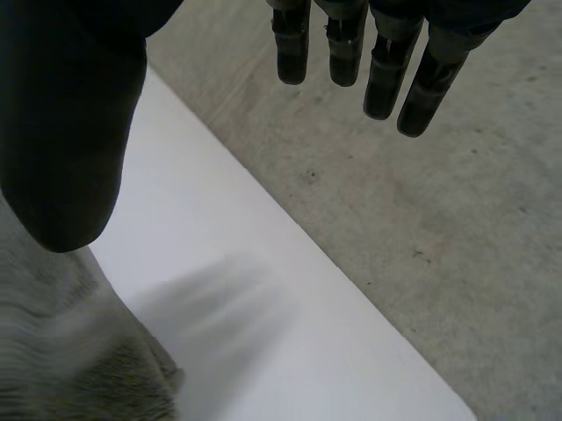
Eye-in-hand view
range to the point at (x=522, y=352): 0.469 m
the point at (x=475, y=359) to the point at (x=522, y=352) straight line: 0.059 m
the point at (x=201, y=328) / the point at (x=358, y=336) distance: 0.235 m
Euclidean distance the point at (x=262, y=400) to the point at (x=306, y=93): 0.441 m
